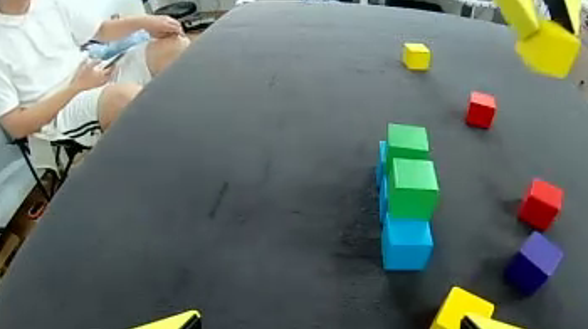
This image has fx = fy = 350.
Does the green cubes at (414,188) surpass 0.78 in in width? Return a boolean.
True
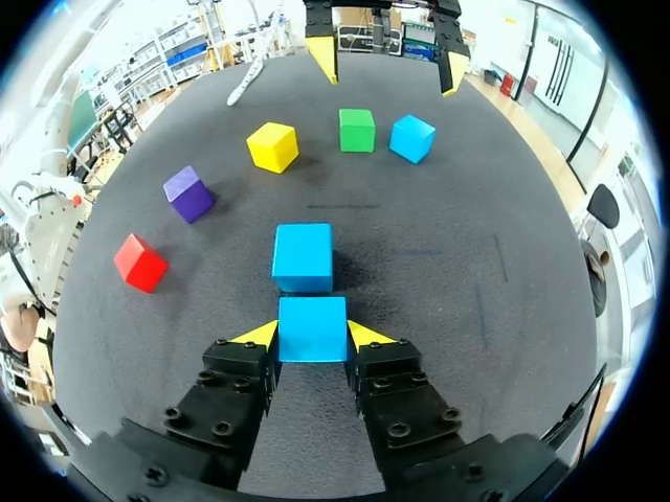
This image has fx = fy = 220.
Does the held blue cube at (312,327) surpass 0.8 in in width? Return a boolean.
True
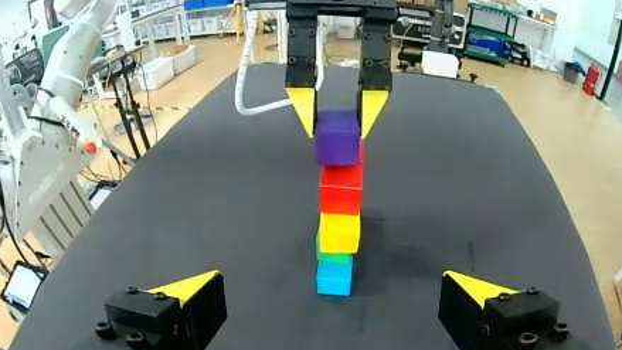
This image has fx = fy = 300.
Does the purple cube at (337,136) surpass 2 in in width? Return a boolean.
False
